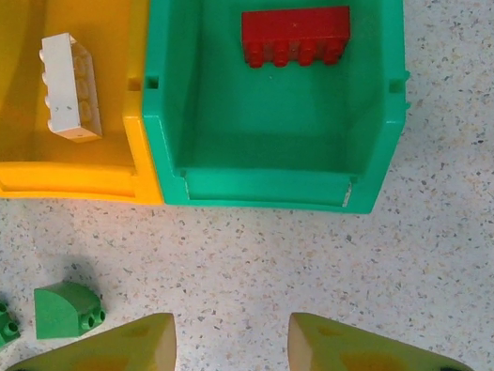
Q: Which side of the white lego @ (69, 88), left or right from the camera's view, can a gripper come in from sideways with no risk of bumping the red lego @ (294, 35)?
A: Left.
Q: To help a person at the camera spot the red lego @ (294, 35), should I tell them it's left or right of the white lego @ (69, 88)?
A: Right.
